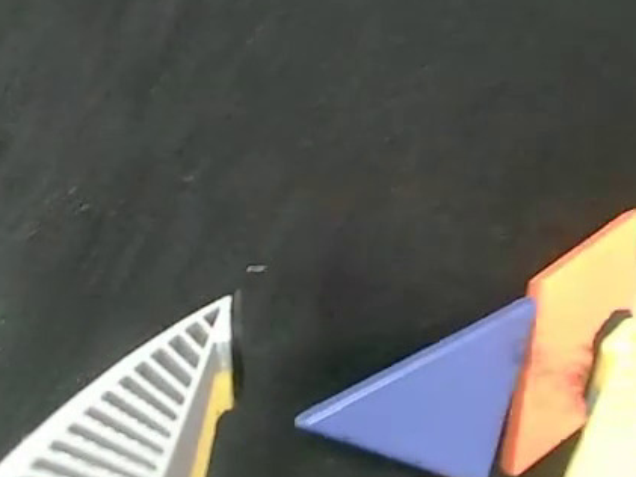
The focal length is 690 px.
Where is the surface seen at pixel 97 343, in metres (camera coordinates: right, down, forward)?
(-0.052, 0.025, 0.161)

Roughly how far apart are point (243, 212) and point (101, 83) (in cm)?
4.7

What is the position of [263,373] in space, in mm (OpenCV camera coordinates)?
(-13, 33, 167)

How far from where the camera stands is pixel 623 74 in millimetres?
191

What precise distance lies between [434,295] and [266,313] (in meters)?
0.043

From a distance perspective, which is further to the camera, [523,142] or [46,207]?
[523,142]

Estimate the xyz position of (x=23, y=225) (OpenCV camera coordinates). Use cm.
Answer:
(-7.0, -0.3, 16.0)

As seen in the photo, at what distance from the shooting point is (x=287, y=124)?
17.4cm

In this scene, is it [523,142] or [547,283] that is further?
[523,142]

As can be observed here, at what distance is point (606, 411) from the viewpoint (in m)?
0.098

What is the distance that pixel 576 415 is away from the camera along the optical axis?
17.4 cm

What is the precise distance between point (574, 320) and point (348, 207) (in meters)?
0.060

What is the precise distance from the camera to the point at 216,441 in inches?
6.45

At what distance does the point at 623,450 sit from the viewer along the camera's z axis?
0.091 metres

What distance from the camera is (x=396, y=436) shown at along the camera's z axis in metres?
0.161

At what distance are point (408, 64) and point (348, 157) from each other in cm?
3.0

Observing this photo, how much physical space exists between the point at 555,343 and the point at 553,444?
27 mm

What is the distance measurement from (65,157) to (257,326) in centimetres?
6.2

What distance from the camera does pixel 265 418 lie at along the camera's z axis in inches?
6.54

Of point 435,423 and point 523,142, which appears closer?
point 435,423

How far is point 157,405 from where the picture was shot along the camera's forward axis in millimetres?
97
